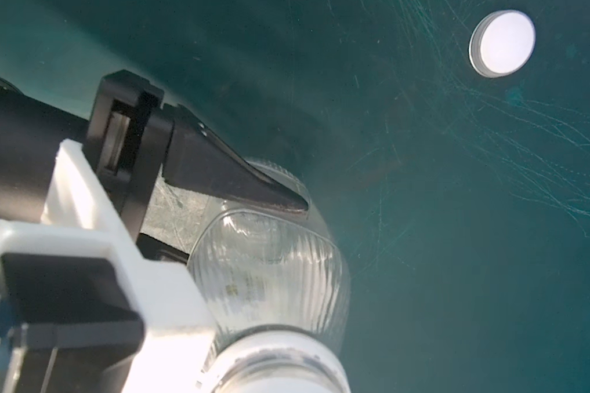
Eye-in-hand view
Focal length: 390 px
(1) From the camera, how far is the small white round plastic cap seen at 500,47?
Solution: about 275mm
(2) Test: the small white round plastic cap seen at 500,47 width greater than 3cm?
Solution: yes
